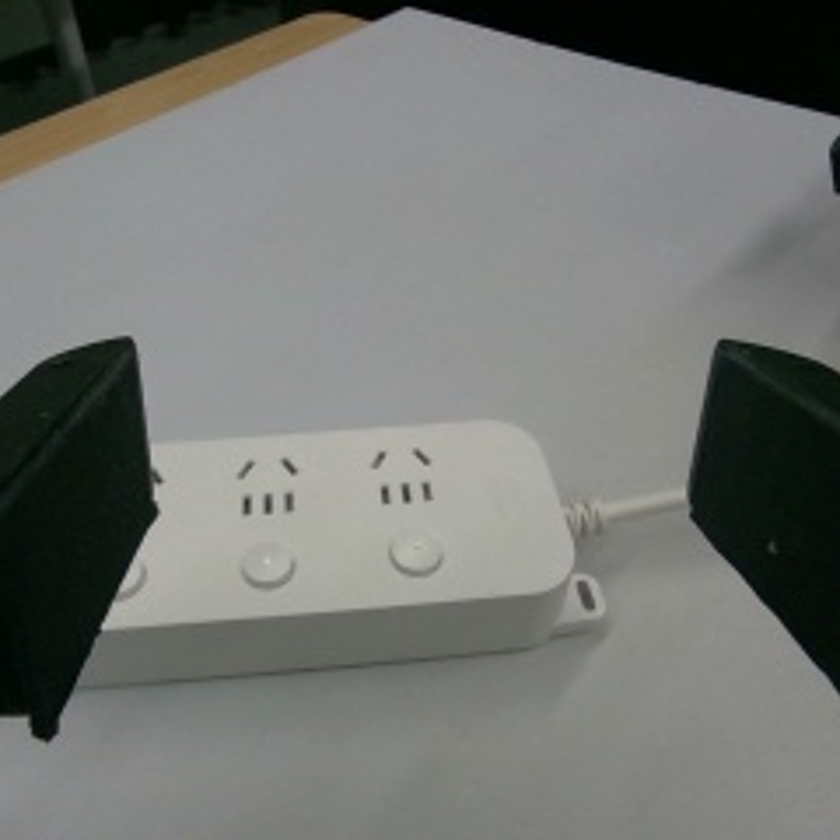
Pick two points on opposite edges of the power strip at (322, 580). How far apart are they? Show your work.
True size ≈ 7.2 cm
Edges: (311, 435), (329, 666)
Size in pixels = sqrt((329 - 311)^2 + (666 - 435)^2) = 232 px
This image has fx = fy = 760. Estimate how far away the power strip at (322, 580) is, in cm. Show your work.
Distance from the camera = focal length * true size / size in pixels = 760 * 7.2 / 232 = 23.6 cm
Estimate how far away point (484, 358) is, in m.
0.32
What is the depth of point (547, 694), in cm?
21.6
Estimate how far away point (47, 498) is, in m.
0.08
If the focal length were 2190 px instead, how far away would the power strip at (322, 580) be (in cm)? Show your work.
Distance from the camera = focal length * true size / size in pixels = 2190 * 7.2 / 232 = 68.0 cm
